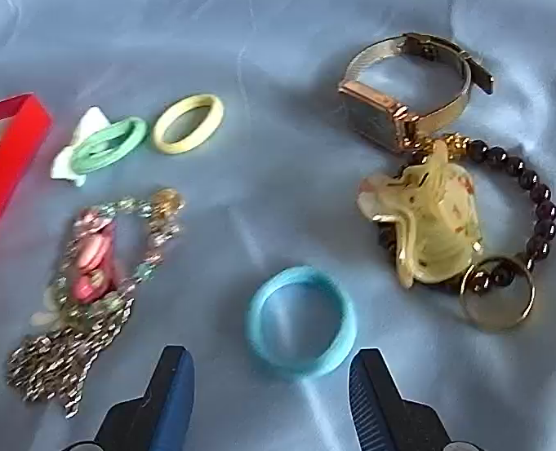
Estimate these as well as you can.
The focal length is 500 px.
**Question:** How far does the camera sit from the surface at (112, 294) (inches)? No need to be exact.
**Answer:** 8

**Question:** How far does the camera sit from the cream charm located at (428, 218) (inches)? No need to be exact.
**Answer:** 6

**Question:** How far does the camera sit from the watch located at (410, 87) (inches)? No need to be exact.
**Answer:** 8

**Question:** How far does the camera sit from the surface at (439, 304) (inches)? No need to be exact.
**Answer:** 6

